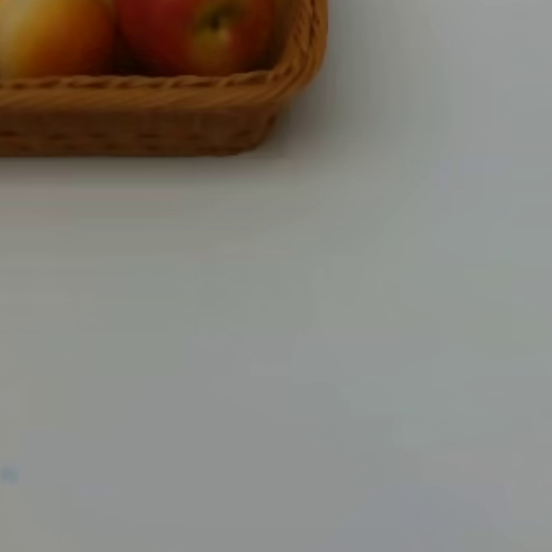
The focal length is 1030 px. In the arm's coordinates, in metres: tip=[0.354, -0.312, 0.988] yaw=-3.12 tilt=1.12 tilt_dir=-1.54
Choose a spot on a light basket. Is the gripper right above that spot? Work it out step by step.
Light basket: at (89, 111)
Where the gripper would land: below the picture
Error right in the picture ≈ -0.104 m
Error up in the picture ≈ 0.325 m
Picture right, in the arm's axes = (cos(yaw), sin(yaw)) = (cos(-3.12), sin(-3.12)) = (-1.000, -0.022)
Picture up, in the arm's axes = (-sin(yaw), cos(yaw)) = (0.022, -1.000)
Move = error right × picture right + error up × picture up = -0.104 × (-1.000, -0.022) + 0.325 × (0.022, -1.000) = (0.111, -0.323) m
Goal = tip + move = (0.354, -0.312) + (0.111, -0.323) = (0.465, -0.635) m
Length of the move = √(0.111² + (-0.323)²) = 0.342 m
Lined up (within 0.02 m)? 0.342 ≥ 0.02, so no
